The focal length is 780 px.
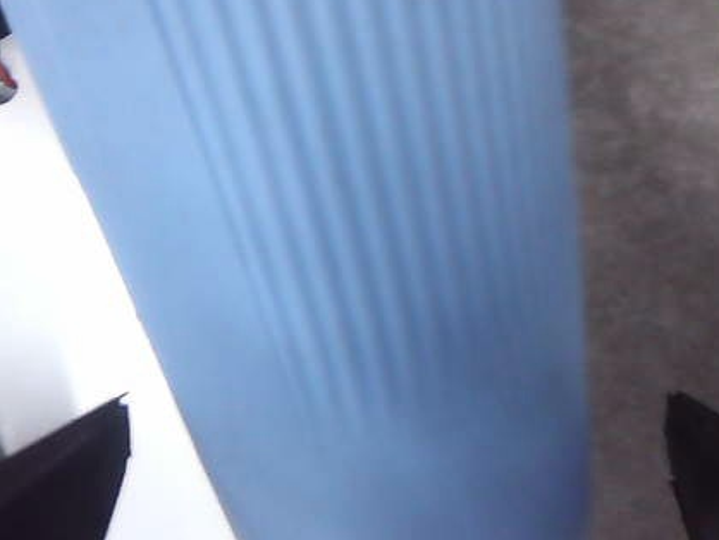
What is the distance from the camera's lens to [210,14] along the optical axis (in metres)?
0.072

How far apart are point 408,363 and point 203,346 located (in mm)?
24

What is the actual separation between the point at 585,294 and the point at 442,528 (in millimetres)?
253

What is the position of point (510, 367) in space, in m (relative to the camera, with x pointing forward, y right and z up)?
(0.095, 0.018, -0.012)

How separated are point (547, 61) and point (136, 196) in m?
0.048

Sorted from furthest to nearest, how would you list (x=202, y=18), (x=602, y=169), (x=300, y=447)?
(x=602, y=169), (x=300, y=447), (x=202, y=18)

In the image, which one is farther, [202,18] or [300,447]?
[300,447]

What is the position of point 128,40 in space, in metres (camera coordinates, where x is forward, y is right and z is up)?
(0.075, -0.022, 0.022)

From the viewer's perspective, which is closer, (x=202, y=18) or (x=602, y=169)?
(x=202, y=18)

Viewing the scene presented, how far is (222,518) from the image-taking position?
32.5cm

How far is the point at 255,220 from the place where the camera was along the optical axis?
8.1cm

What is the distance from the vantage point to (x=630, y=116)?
0.364 metres

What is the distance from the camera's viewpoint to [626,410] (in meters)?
0.313

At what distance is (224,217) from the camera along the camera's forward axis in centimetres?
8.2

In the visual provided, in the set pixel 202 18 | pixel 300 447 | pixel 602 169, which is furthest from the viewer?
pixel 602 169

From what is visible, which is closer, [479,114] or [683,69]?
[479,114]

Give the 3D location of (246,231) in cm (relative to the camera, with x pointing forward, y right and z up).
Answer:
(8.2, -1.2, 0.4)

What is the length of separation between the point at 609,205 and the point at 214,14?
11.98 inches

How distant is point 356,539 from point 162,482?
0.255 m

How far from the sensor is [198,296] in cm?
8.8

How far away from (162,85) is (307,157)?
0.051 feet

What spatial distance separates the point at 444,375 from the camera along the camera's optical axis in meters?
0.091

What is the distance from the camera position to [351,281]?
85 millimetres
